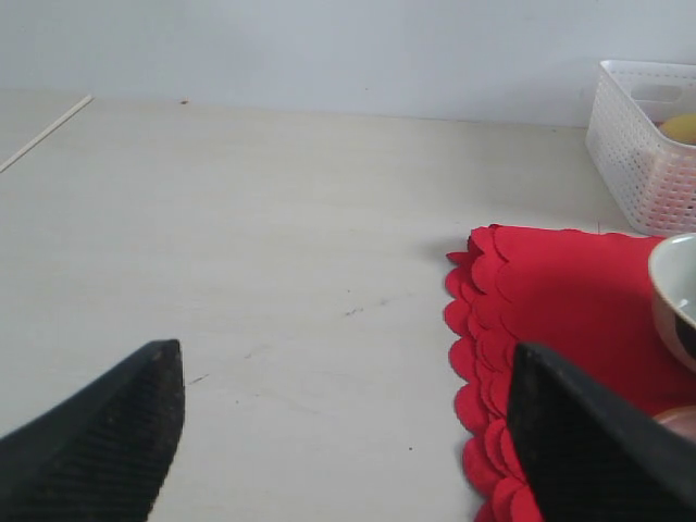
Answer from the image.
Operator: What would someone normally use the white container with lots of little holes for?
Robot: It is normally used for storing or carrying small items.
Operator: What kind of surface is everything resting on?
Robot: Everything is on a pale, lightly marked tabletop, partly covered by red scallop-edged mats.
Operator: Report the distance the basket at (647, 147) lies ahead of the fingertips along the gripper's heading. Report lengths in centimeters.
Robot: approx. 31.4 centimeters
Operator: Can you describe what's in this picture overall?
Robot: A mostly bare, pale tabletop stretches across the view, with two dark gripper fingers reaching in from the bottom. On the right are red scallop-edged mats with a white bowl-like dish and part of a pinkish round item on them. Behind them sits a white perforated basket with something yellowish inside.
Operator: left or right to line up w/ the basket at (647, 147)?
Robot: right
